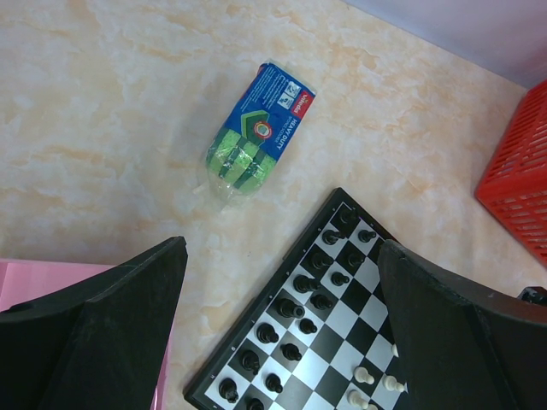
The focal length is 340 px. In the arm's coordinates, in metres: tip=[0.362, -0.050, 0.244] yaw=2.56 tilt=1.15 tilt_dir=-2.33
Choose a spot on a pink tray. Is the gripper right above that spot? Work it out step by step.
Pink tray: at (26, 279)
Going straight down, the gripper lands at: (208, 272)
Gap right in the picture: about -0.162 m
Gap up in the picture: about -0.010 m
Picture right, in the arm's axes = (cos(yaw), sin(yaw)) = (cos(2.56), sin(2.56)) = (-0.836, 0.549)
Picture up, in the arm's axes = (-sin(yaw), cos(yaw)) = (-0.549, -0.836)
Move = gap right * picture right + gap up * picture up = -0.162 * (-0.836, 0.549) + (-0.010) * (-0.549, -0.836) = (0.141, -0.081) m
Goal = tip + move = (0.362, -0.050) + (0.141, -0.081) = (0.503, -0.131) m
Distance to move = sqrt(0.141^2 + (-0.081)^2) = 0.163 m
Lined up (within 0.02 m)? 0.163 >= 0.02, so no
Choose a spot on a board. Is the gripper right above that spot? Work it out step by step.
Board: at (352, 337)
Going straight down, the gripper lands at: (208, 272)
Gap right in the picture: about 0.163 m
Gap up in the picture: about -0.071 m
Picture right, in the arm's axes = (cos(yaw), sin(yaw)) = (cos(2.56), sin(2.56)) = (-0.836, 0.549)
Picture up, in the arm's axes = (-sin(yaw), cos(yaw)) = (-0.549, -0.836)
Move = gap right * picture right + gap up * picture up = 0.163 * (-0.836, 0.549) + (-0.071) * (-0.549, -0.836) = (-0.097, 0.149) m
Goal = tip + move = (0.362, -0.050) + (-0.097, 0.149) = (0.265, 0.099) m
Distance to move = sqrt((-0.097)^2 + 0.149^2) = 0.178 m
Lined up (within 0.02 m)? 0.178 >= 0.02, so no
